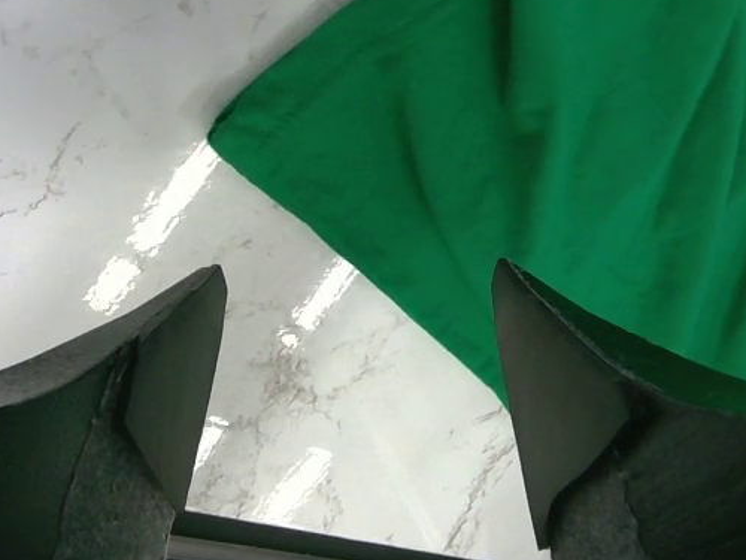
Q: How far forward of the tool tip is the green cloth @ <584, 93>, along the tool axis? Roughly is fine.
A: About 4 in.
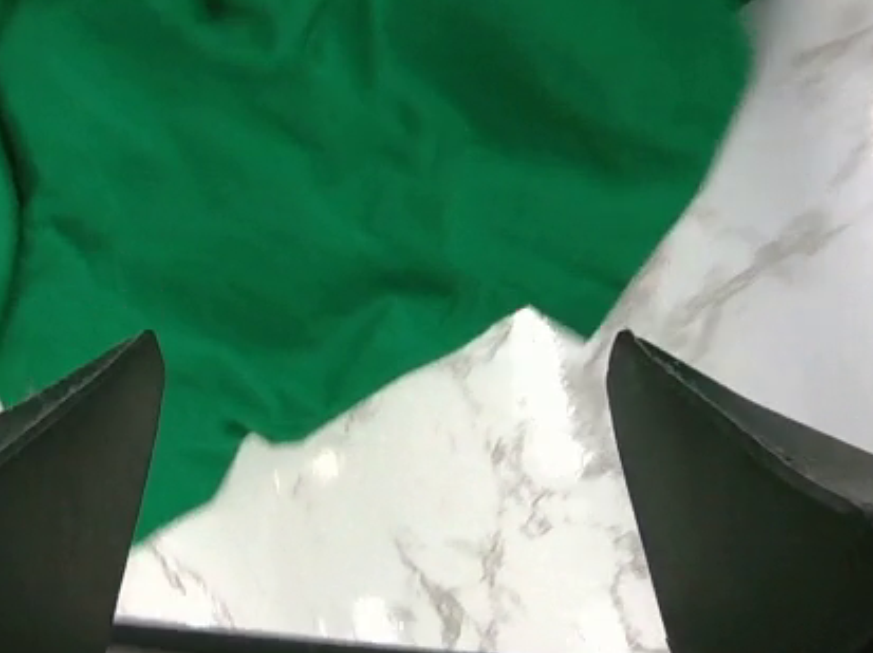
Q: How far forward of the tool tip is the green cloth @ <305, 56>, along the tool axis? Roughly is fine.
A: About 6 in.
